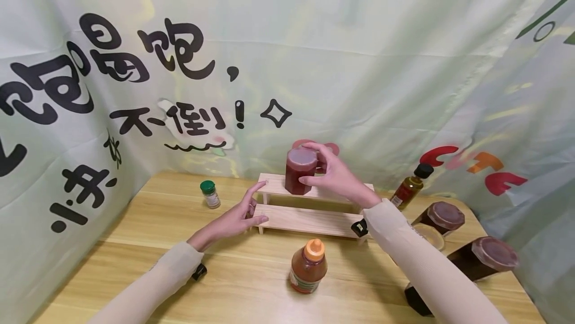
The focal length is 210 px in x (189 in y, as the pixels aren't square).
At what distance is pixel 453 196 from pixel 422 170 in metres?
0.252

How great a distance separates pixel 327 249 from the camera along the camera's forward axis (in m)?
0.521

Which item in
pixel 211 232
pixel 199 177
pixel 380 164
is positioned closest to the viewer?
pixel 211 232

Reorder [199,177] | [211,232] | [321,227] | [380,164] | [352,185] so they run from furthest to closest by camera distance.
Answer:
[199,177] → [380,164] → [321,227] → [211,232] → [352,185]

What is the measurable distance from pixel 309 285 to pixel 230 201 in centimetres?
33.6

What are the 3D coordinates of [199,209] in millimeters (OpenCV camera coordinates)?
(-243, 151, 607)

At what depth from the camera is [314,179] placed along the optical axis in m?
0.431

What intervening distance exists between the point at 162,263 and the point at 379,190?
0.611m

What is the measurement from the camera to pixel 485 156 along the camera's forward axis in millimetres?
519

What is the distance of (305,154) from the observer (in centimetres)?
46.3

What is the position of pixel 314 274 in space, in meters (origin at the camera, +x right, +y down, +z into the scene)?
(0.055, 0.223, 0.378)

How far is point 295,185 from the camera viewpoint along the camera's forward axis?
1.635 ft

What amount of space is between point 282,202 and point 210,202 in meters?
0.210

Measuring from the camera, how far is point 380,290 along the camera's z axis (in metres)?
0.455

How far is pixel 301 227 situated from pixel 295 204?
0.443 ft

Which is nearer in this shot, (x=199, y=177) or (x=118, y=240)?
(x=118, y=240)

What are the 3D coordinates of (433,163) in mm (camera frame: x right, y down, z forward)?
(391, 4, 550)

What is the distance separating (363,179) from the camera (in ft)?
2.039

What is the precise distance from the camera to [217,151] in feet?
1.981

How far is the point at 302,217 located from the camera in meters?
0.526

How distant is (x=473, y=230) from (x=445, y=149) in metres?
0.272

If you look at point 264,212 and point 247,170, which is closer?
point 264,212
